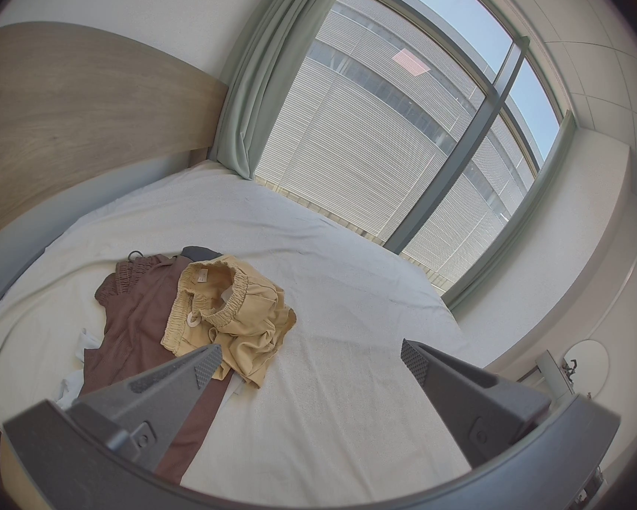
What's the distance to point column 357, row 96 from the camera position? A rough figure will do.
41 inches

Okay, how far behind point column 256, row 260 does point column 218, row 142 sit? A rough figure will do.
14 inches

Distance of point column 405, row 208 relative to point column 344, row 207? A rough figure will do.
22 inches

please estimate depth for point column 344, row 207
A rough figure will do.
58 inches

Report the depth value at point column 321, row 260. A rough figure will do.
33 inches

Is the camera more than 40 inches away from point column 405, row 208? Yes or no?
yes

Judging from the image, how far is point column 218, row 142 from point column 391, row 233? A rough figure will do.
60 inches

